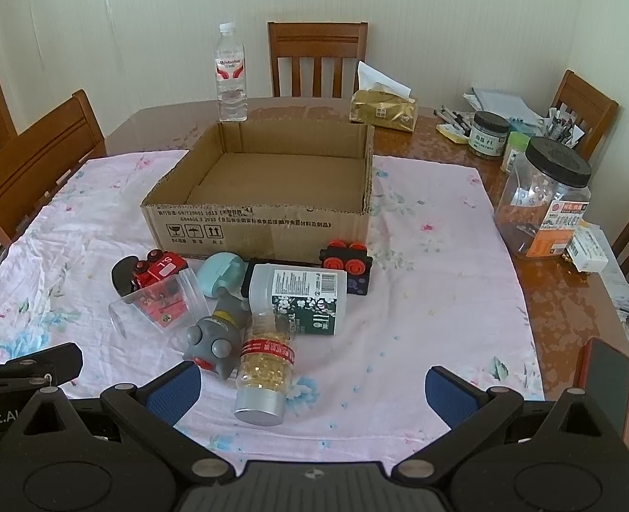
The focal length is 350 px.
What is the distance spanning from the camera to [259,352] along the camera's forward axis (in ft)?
0.877

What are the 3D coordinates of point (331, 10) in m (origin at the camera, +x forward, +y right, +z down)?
(1.137, 0.066, -0.980)

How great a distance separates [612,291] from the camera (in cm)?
38.8

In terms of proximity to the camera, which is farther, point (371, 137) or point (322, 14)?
point (322, 14)

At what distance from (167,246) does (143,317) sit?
0.309ft

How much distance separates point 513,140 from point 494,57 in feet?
3.326

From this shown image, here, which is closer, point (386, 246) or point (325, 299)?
point (325, 299)

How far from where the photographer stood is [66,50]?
118.9cm

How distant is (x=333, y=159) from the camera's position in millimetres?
545

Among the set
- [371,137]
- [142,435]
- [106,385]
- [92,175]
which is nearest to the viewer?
[142,435]

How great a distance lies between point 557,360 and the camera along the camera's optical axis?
296 mm

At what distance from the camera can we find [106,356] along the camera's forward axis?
302 millimetres

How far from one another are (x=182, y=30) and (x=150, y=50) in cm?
18.0

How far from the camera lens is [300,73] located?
128.7 cm

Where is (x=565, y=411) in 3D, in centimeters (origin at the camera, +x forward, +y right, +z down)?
(6.3, 6.2, 3.7)

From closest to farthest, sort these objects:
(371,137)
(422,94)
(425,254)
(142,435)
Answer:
1. (142,435)
2. (425,254)
3. (371,137)
4. (422,94)

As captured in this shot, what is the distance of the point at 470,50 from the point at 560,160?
1.192 meters

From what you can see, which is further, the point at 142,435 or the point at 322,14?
the point at 322,14

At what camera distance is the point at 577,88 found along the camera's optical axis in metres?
1.004

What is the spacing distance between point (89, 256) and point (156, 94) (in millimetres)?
1342

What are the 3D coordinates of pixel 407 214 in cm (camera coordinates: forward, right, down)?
(45.9, 12.5, -5.7)

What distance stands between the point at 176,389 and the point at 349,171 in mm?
457

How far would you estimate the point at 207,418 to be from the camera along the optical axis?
0.265 meters
